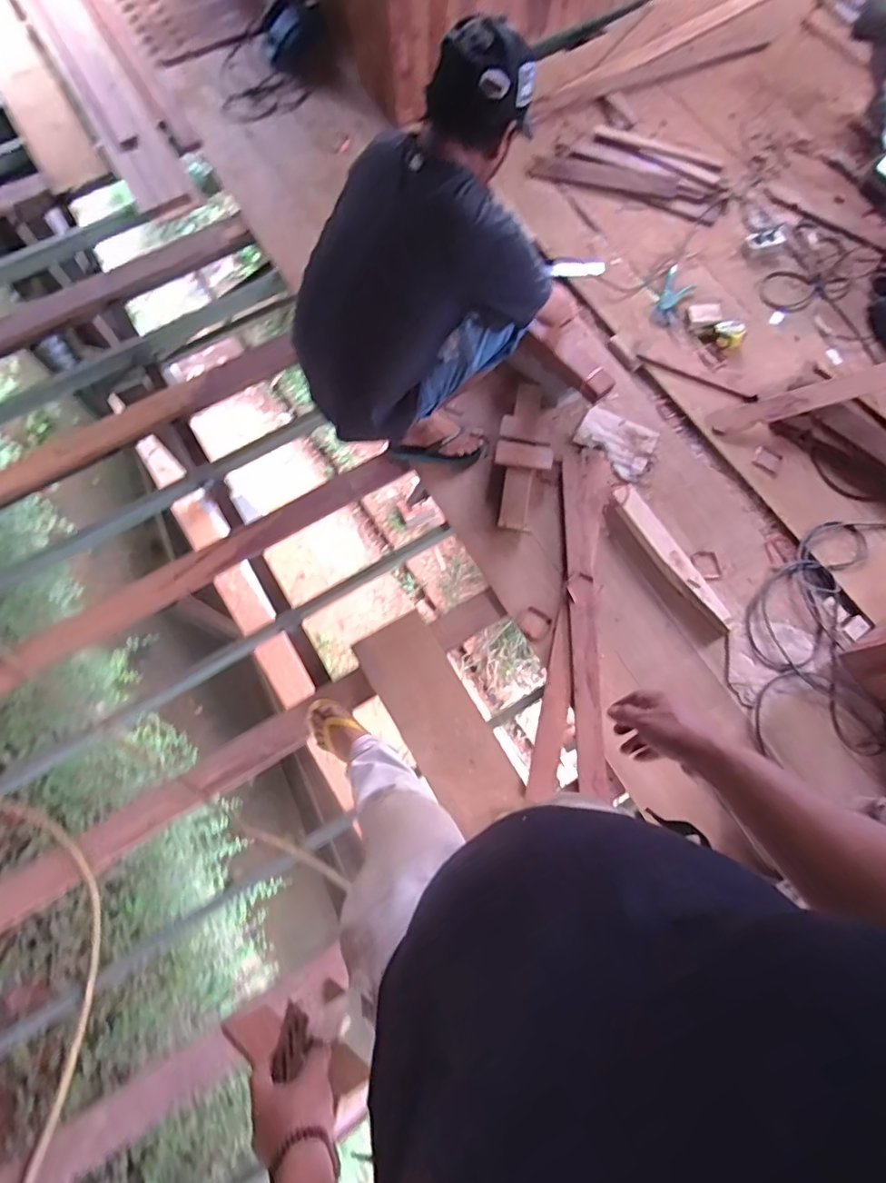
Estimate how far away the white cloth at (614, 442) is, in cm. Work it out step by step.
Endpoints: (577, 426), (650, 463)
True size ~ 22.8 cm
Size in pixels = sqrt((650 - 577)**2 + (463 - 426)**2) = 82 px
Focal length ~ 540 px
Distance = focal length * true size / size in pixels = 540 * 22.8 / 82 = 150.1 cm
